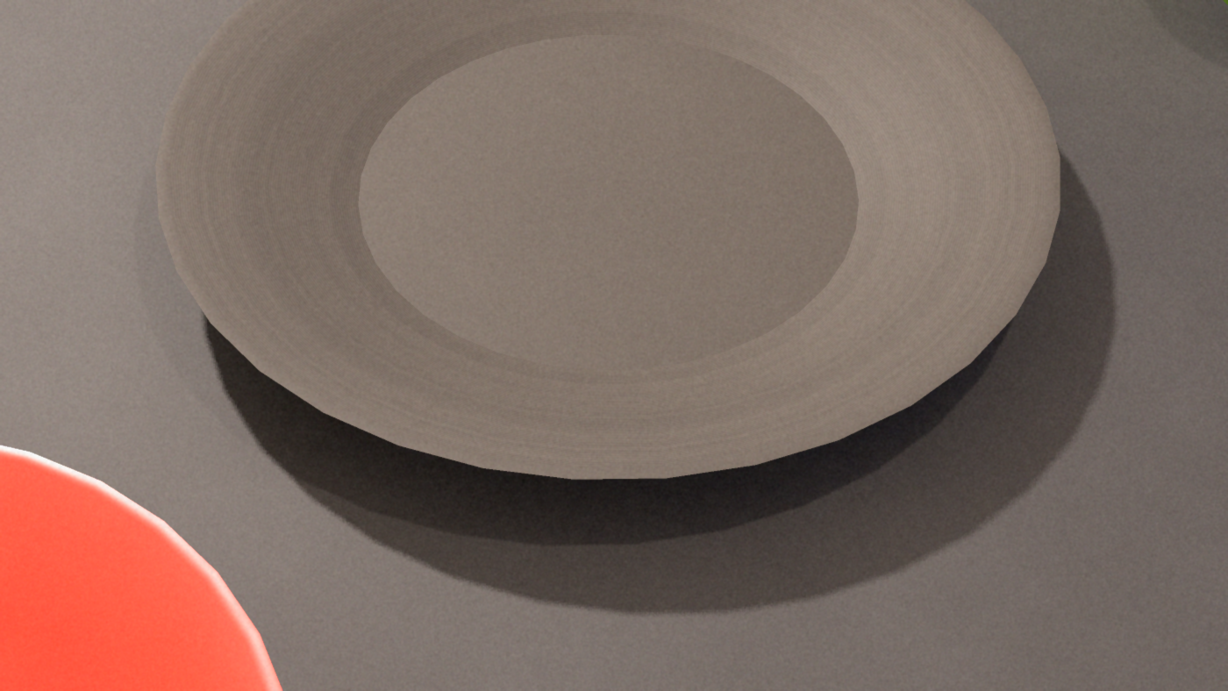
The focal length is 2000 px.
Q1. depth from camera for the plate @ (609, 217)
A1. Somewhere near 464 mm.

Q2. Looking at this photo, what's the depth of point (982, 260)?
A2. 437 mm or so.

Q3. How much deeper does point (691, 113) sit in the image than point (65, 683)?
A3. About 121 mm.

